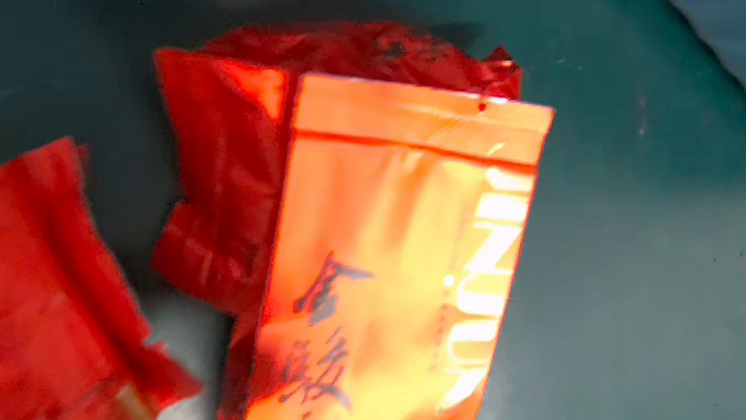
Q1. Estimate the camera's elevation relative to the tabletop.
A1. It's 5.3 inches up.

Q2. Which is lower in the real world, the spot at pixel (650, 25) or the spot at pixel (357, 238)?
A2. It's the spot at pixel (650, 25).

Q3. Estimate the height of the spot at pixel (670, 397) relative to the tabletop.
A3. Its height is 0.0 inches.

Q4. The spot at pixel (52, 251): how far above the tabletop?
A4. Its height is 0.8 inches.

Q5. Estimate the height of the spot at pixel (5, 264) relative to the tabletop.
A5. Its height is 0.8 inches.

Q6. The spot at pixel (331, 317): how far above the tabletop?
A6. It's 1.1 inches up.

